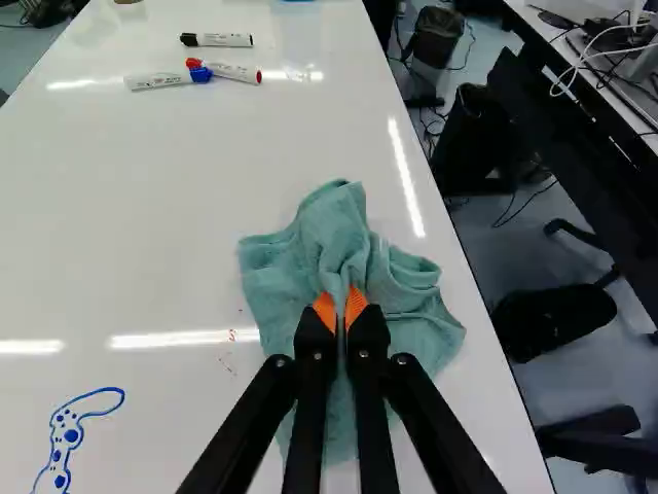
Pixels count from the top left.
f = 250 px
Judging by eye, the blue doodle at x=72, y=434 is 17 centimeters from the camera.
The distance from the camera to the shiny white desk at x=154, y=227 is 25 centimeters.
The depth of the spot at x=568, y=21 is 56 centimeters.
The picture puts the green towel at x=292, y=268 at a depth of 22 centimeters.
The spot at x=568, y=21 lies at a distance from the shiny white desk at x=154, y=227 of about 97 centimeters.
